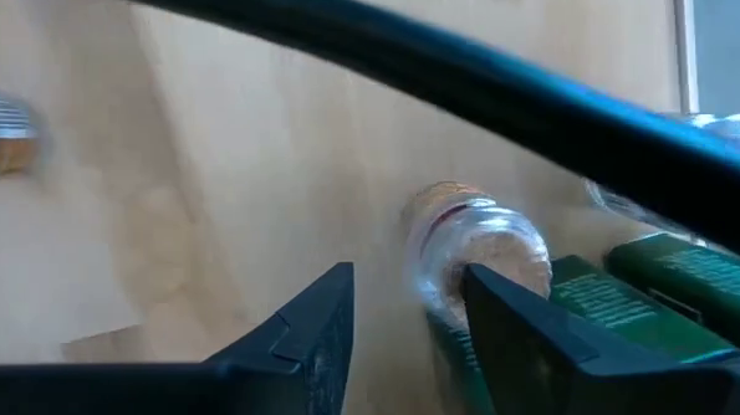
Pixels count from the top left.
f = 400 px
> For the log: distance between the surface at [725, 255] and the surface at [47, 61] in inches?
~11.4 inches
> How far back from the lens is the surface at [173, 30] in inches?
Close to 5.7 inches.
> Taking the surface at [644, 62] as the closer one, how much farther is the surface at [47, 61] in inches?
Around 1.0 inches deeper.
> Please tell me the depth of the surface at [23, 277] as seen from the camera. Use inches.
Estimated at 8.0 inches.
